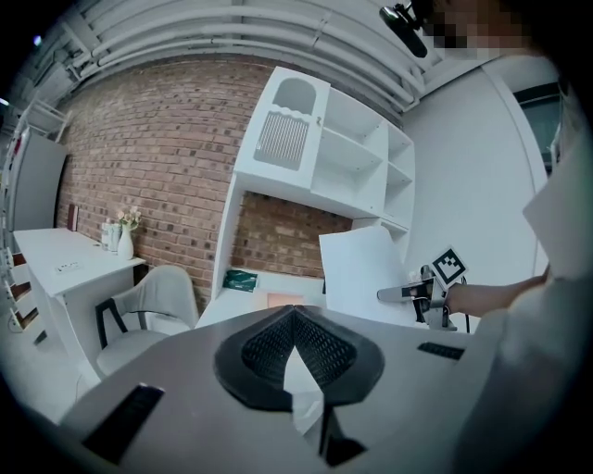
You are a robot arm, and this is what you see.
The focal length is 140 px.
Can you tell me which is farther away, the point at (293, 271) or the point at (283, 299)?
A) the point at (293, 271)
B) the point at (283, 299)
A

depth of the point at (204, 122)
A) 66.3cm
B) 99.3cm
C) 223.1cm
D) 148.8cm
A

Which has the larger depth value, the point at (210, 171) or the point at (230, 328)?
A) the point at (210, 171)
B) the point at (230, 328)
A

